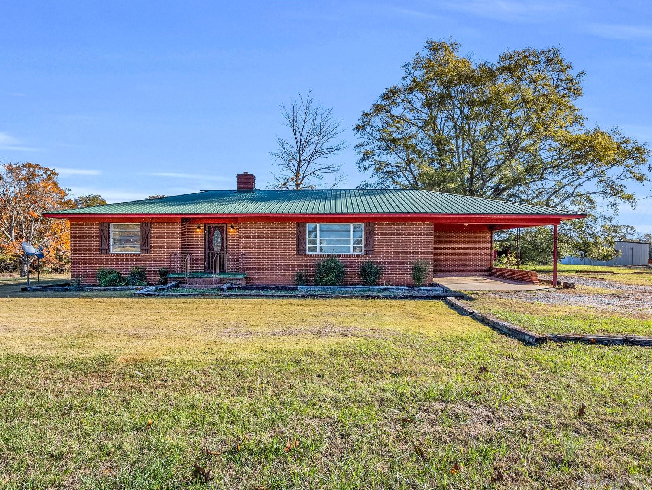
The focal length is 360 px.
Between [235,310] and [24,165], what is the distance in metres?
24.1

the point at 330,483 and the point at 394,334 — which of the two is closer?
the point at 330,483

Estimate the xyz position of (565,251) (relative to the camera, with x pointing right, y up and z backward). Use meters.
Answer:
(15.50, -0.43, -23.44)

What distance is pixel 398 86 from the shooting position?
91.9 feet

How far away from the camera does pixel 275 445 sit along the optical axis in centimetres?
239

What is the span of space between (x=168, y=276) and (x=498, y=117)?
23376mm

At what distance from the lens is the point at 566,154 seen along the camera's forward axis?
24100 mm

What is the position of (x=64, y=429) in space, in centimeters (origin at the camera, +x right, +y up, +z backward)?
(-188, -133, -257)

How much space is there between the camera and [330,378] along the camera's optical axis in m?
3.61

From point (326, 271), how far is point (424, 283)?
3.50 meters

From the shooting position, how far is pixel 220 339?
533 centimetres

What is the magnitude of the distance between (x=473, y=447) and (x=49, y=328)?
661cm

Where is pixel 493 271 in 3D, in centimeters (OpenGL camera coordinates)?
(729, -117, -1573)

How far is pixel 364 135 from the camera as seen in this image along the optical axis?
2907 cm

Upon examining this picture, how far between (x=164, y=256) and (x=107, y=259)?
2095mm

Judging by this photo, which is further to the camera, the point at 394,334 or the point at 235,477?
the point at 394,334

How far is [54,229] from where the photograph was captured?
24021 mm

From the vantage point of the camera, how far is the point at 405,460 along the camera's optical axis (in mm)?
2241

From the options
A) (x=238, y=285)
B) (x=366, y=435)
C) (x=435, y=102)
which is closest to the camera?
(x=366, y=435)

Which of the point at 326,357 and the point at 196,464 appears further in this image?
the point at 326,357

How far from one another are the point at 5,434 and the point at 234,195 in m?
14.1

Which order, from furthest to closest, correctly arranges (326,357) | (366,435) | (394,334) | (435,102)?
1. (435,102)
2. (394,334)
3. (326,357)
4. (366,435)

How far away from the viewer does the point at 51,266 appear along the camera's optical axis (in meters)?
24.3
